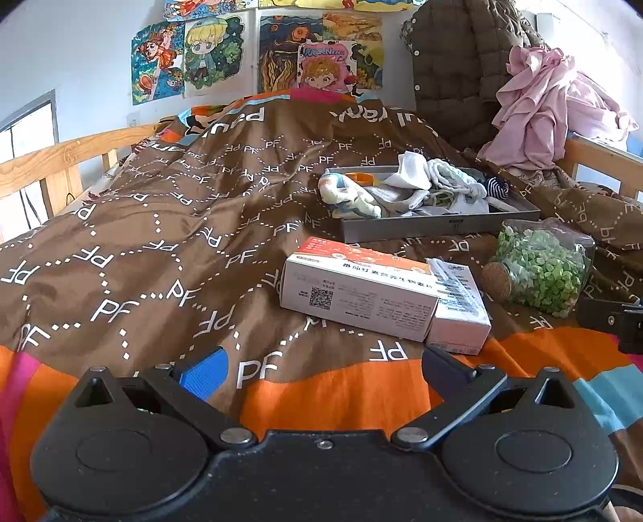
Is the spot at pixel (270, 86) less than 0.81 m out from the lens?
No

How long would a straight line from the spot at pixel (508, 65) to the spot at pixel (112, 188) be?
~1.028 m

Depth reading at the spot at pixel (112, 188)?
About 0.470 m from the camera.

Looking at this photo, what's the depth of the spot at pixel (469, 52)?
Looks like 0.673 m.

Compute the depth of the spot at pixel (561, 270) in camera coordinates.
That's 0.256 m.

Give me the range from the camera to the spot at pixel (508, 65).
About 0.562 m.

